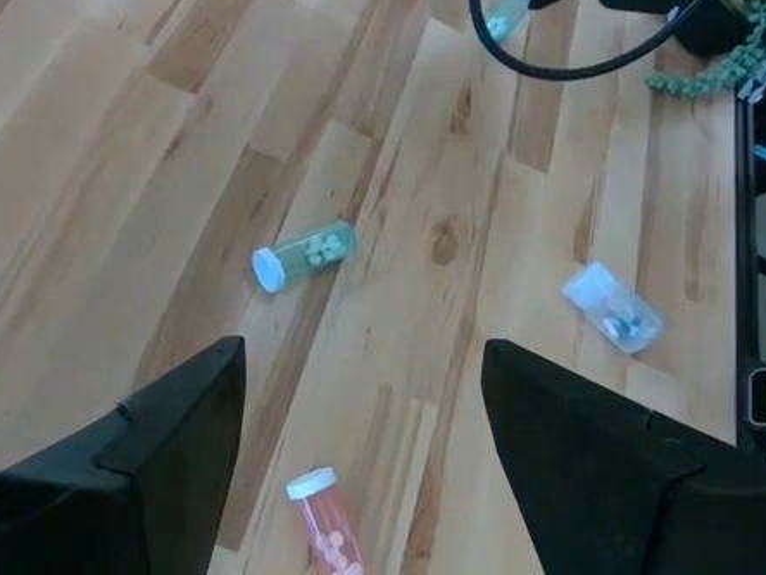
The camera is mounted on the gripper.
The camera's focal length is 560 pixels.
How much further along its pointing direction must the tool tip go to reach the level of the pink bottle @ (311, 489)?

Approximately 5.3 inches.

How much further along its pointing direction must the tool tip go to reach the level of the small white bottle @ (511, 7)?

Approximately 16.0 inches.

Which direction along the image's vertical axis must the gripper shift to point at the small white bottle @ (511, 7)?

I'd say up.

For alignment with the pink bottle @ (311, 489), what lateral step should the arm take?

Approximately 0.7 inches to the left.

